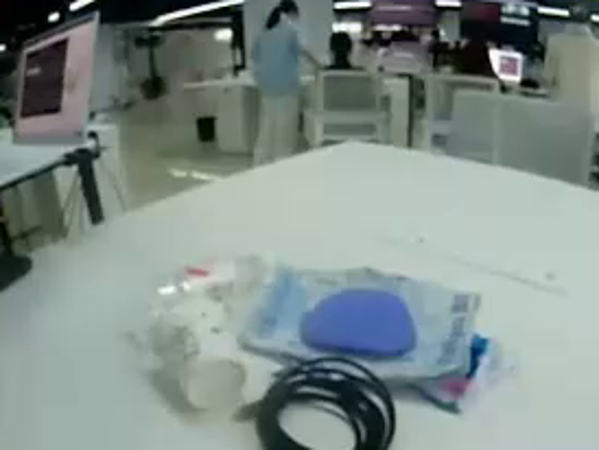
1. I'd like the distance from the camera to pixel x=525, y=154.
49.0 in
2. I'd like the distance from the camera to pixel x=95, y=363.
16.5 in
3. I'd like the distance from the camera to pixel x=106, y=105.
198.1 in
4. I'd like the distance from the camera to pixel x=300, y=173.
41.4 in
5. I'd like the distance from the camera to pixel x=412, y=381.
14.2 in
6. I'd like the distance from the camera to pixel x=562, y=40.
93.1 in
